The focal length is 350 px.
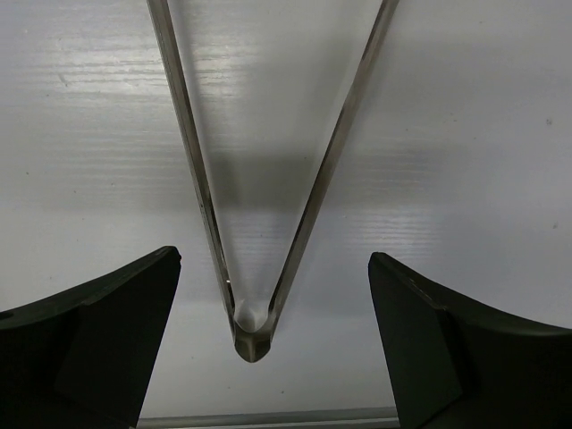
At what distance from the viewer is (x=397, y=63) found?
0.17 m

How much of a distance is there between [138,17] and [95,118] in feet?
0.17

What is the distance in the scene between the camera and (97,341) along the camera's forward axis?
89 millimetres

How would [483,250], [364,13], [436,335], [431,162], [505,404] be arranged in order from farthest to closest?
[483,250] → [431,162] → [364,13] → [436,335] → [505,404]

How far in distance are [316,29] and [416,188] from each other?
9.5cm

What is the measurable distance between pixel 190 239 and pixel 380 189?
107 mm

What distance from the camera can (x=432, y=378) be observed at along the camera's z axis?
0.09 m

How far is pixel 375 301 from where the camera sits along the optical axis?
13.9 cm

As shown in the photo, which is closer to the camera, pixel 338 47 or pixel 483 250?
pixel 338 47

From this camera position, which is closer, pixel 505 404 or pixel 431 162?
pixel 505 404

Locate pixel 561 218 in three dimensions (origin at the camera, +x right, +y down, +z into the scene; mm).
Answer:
(160, 0, 201)

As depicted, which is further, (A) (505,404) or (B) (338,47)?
(B) (338,47)

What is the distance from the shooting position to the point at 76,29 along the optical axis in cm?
15.5

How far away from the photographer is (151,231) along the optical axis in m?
0.19

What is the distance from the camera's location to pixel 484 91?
0.571 feet

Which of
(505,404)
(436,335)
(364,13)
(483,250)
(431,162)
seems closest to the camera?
(505,404)

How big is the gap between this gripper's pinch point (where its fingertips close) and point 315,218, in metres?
0.05

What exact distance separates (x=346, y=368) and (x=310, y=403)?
0.04 metres

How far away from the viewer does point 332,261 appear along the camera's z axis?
0.666 ft

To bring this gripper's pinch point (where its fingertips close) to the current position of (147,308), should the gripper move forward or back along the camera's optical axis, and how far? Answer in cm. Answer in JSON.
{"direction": "back", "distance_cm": 2.9}

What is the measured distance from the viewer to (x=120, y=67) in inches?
6.34

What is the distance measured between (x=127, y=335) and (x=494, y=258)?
20.1 cm

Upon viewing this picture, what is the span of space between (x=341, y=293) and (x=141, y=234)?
12.0 cm

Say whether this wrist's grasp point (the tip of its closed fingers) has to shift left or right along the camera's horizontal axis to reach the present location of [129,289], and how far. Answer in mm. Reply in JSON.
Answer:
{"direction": "left", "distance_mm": 42}

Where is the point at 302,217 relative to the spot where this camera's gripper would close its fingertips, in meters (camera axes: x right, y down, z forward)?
(0.015, -0.017, 0.043)

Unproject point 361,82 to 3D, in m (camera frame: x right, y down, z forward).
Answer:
(0.037, -0.065, 0.169)

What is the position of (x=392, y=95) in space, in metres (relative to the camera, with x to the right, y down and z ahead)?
(0.053, -0.060, 0.172)
